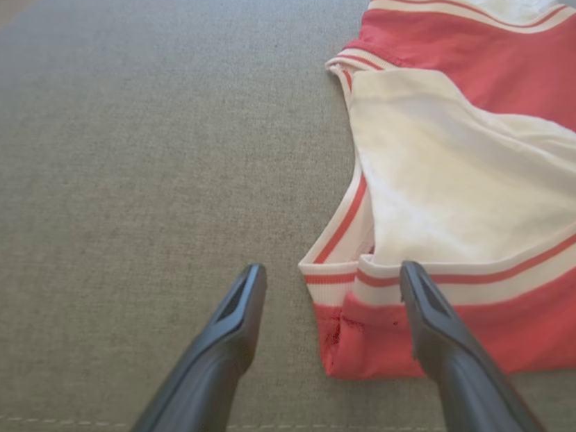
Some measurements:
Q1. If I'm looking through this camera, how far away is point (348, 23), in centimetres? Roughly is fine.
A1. Point (348, 23) sits about 25 centimetres away.

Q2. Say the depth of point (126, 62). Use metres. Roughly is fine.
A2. Somewhere near 0.22 metres.

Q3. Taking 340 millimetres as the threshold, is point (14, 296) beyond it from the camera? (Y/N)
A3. N

